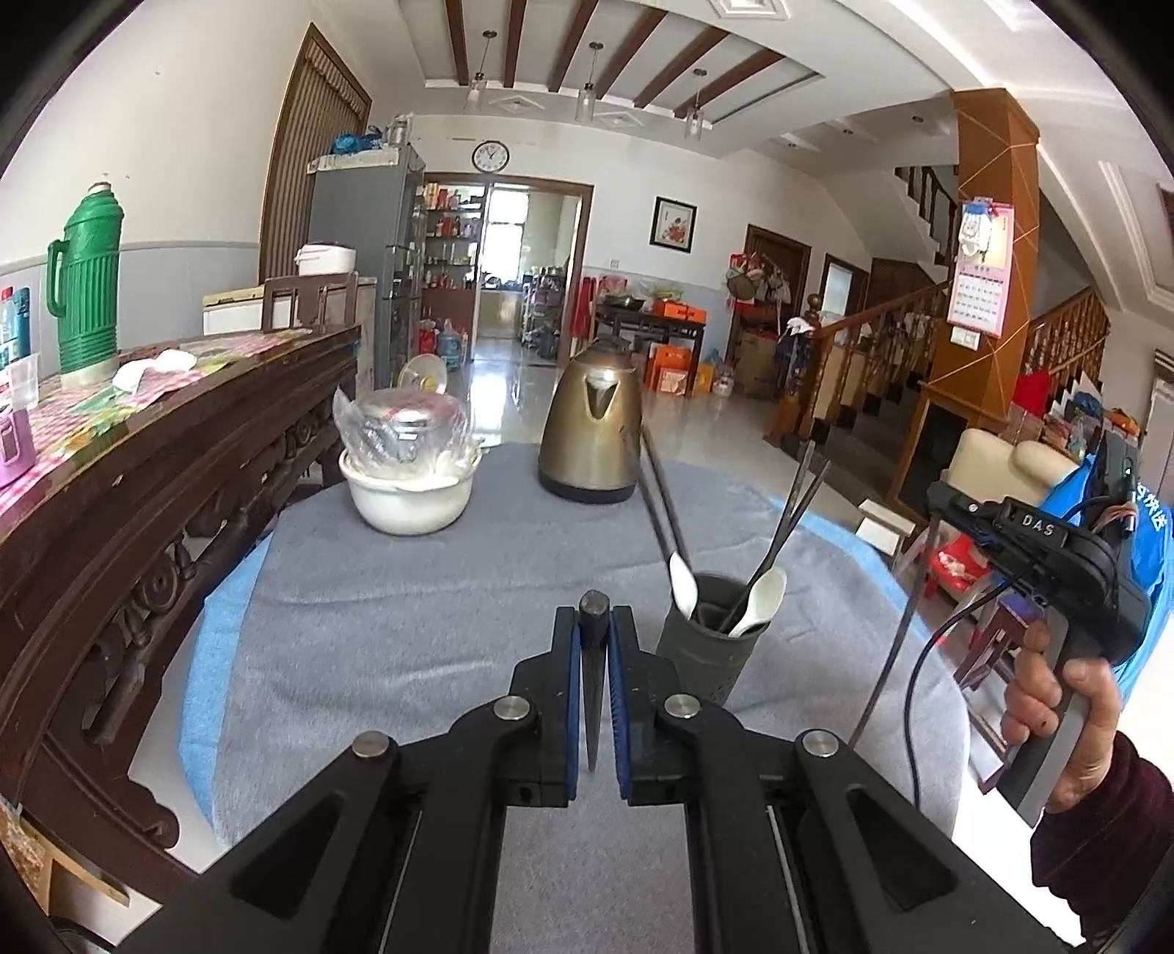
1. Is the brass kettle narrower than 17 cm or not? Answer yes or no.
yes
2. Does moving the grey cloth at (365, 627) to where the brass kettle is mean moving it farther from the camera or closer to the camera?
farther
3. Must the grey cloth at (365, 627) go left or right to be in the horizontal centre of the picture?
right
4. which direction does the grey cloth at (365, 627) need to be dragged to reach the brass kettle, right or left?
right
5. For the grey cloth at (365, 627) to end up at the dark utensil holder at (706, 660), does it shift right or left?
right
6. If the brass kettle stays put, does the dark utensil holder at (706, 660) need a nudge closer to the camera or farther from the camera to meet it?
farther
7. Relative to the photo, should the brass kettle be pushed down or up so it arrives at the dark utensil holder at (706, 660)?
down
8. When the grey cloth at (365, 627) is moved to the brass kettle, is the motion up or down in the image?
up
